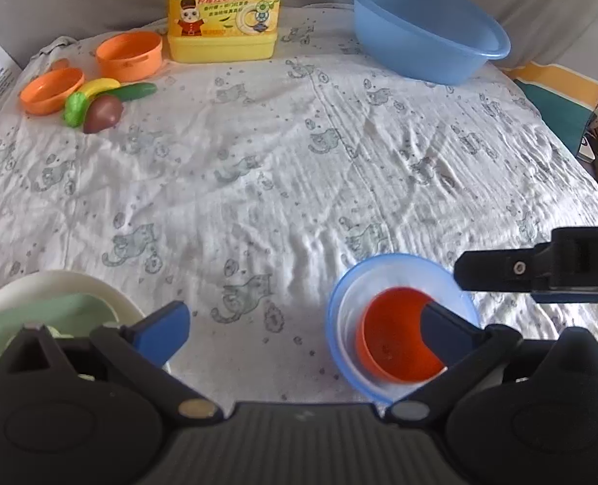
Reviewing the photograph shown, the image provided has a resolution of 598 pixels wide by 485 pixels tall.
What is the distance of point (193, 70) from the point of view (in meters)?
0.405

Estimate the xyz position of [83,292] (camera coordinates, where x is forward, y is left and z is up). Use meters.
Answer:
(0.219, 0.150, -0.037)

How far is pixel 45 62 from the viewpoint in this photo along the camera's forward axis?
1.307ft

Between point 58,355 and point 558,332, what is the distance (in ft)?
1.166

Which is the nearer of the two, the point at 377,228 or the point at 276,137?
the point at 377,228

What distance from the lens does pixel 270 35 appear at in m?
0.422

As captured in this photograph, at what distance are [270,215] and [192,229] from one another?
0.065 m

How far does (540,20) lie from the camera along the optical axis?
507mm

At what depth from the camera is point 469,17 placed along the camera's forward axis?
0.491 metres

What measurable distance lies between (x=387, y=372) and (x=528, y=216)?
0.267 metres

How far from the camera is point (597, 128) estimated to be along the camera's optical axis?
1.871 ft

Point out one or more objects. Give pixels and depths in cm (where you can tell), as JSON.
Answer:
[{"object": "orange toy pot", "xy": [129, 56]}, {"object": "orange lid", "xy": [51, 90], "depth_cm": 36.4}, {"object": "blue basin", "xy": [426, 26]}, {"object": "pale green dish", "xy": [32, 323]}, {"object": "cream bowl", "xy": [27, 289], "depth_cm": 21.4}]

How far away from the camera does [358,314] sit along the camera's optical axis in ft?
0.698

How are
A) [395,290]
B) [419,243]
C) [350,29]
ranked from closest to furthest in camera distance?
1. [395,290]
2. [419,243]
3. [350,29]

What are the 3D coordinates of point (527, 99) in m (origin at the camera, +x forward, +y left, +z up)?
(0.519, -0.412, 0.249)

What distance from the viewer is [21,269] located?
0.236 m

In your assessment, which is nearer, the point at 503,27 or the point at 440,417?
the point at 440,417

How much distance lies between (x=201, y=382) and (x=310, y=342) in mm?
79
